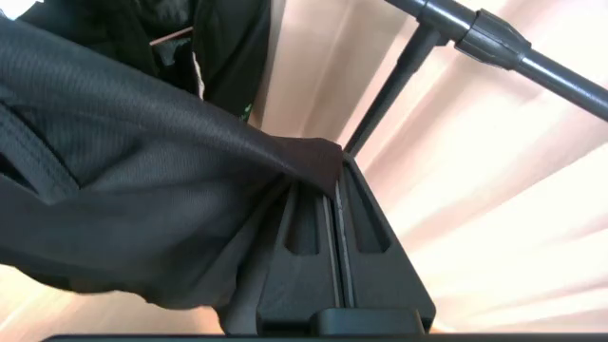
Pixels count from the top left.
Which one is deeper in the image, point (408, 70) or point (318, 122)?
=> Point (318, 122)
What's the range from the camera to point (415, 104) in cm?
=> 63.2 cm
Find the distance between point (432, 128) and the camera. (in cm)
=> 64.3 cm
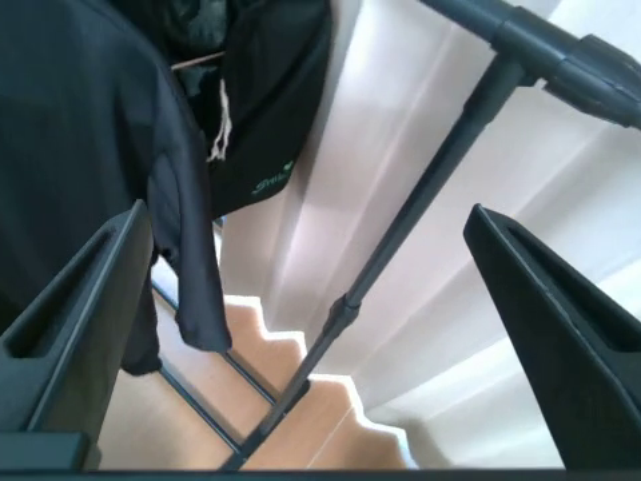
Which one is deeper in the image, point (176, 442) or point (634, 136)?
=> Point (176, 442)
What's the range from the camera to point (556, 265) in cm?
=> 12.3 cm
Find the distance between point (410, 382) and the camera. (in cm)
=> 104.4 cm
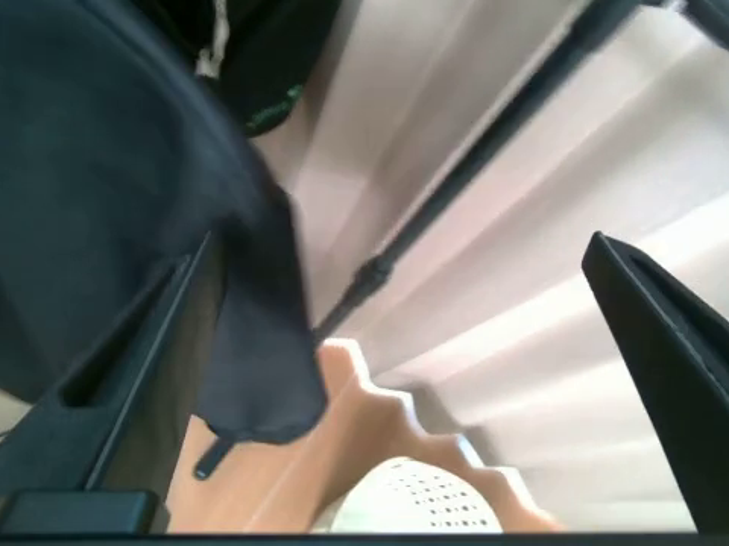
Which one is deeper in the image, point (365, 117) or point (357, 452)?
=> Point (357, 452)
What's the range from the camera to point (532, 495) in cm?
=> 112.2 cm
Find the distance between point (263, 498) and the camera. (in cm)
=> 113.7 cm
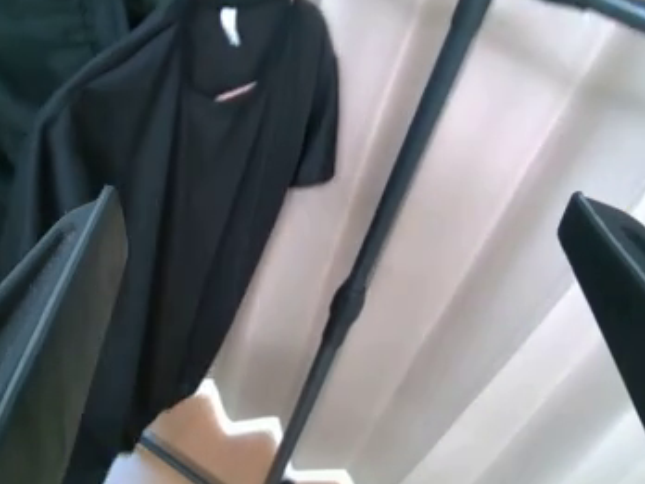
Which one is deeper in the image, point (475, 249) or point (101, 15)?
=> Point (475, 249)
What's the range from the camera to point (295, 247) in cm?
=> 98.5 cm
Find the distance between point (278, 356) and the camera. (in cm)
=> 118.6 cm
